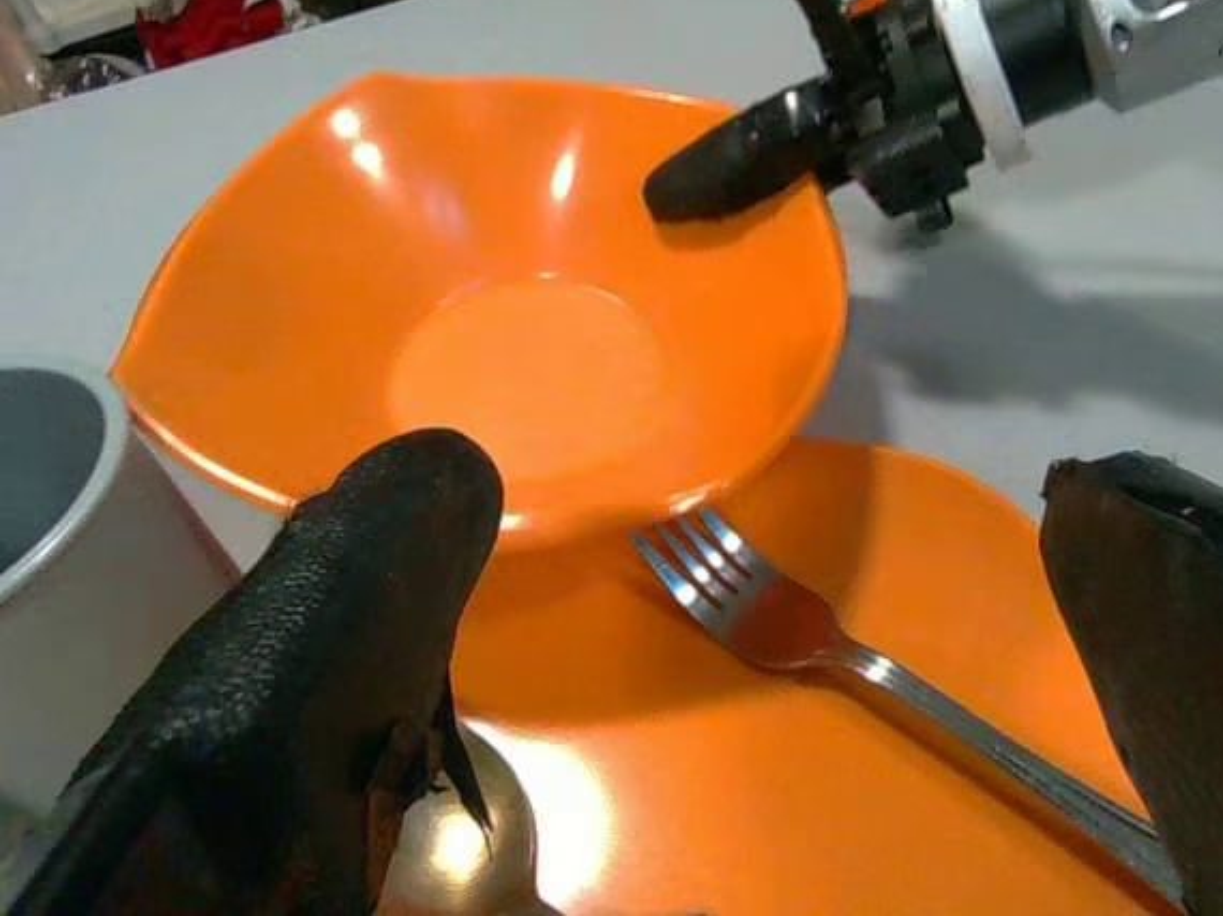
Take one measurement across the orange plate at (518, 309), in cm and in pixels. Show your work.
True size ~ 18.8 cm
Endpoints: (175, 245), (831, 369)
Size in the image = sqrt((831 - 175)**2 + (369 - 245)**2) = 668 px
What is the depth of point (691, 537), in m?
0.25
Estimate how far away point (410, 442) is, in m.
0.09
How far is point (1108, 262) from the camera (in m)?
0.34
